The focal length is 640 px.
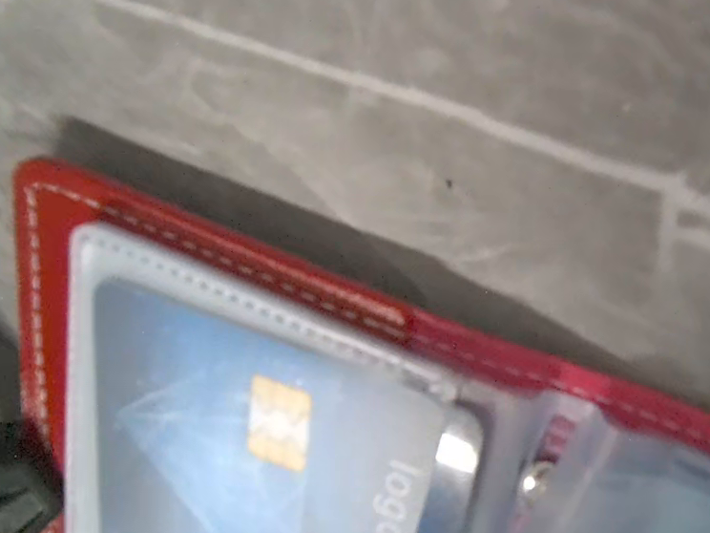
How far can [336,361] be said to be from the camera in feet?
0.282

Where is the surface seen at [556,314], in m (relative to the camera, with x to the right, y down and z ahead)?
(0.025, 0.005, 0.077)

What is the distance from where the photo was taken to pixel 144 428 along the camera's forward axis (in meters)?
0.102

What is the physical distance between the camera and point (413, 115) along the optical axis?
0.264 feet

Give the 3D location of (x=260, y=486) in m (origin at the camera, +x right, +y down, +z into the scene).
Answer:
(-0.013, 0.030, 0.095)

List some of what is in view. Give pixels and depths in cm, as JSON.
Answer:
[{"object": "light blue credit card", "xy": [231, 527], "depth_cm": 9.9}]

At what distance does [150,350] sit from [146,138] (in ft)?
0.088

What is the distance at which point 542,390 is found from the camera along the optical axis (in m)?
0.077

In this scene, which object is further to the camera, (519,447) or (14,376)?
(14,376)

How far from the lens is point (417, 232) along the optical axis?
83 mm

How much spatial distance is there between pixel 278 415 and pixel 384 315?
2.1cm

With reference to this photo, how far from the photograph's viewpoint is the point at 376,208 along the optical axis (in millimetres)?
85

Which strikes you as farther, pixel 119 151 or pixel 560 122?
pixel 119 151

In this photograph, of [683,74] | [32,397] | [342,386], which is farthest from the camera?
[32,397]

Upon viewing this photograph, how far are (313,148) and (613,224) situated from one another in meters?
0.039

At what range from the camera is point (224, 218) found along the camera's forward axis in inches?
3.76

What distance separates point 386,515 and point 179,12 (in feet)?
0.214

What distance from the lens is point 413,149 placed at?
3.19 inches
